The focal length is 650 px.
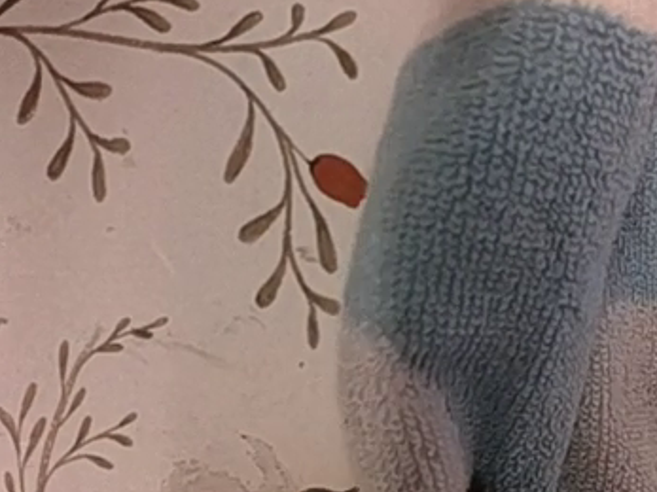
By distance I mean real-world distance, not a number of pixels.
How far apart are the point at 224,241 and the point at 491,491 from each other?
0.057 m

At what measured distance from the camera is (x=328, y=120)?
0.112m

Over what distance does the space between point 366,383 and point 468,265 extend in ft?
0.067

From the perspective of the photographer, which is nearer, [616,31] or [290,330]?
[616,31]

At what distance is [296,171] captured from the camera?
110 millimetres

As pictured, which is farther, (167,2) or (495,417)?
(167,2)

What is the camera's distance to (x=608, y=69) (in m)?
0.071

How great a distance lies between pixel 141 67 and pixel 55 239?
0.033 metres

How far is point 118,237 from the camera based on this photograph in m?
0.103

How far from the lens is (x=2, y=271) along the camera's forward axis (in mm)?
99

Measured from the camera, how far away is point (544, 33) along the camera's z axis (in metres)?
0.070

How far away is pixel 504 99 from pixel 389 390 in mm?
39

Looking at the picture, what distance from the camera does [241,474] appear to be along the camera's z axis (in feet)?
0.338

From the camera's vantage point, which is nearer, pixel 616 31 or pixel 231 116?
pixel 616 31

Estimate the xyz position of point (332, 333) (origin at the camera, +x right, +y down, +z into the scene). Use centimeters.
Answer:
(0.1, 1.5, 10.9)

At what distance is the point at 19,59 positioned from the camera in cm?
10.2

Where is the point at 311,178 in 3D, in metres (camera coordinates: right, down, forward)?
(-0.003, -0.011, 0.111)

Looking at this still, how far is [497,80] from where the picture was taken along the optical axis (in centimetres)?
7.2

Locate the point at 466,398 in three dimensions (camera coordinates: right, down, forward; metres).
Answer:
(0.018, 0.020, 0.082)

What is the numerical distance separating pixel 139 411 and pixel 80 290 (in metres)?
0.022

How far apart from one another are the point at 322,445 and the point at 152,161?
0.055 meters
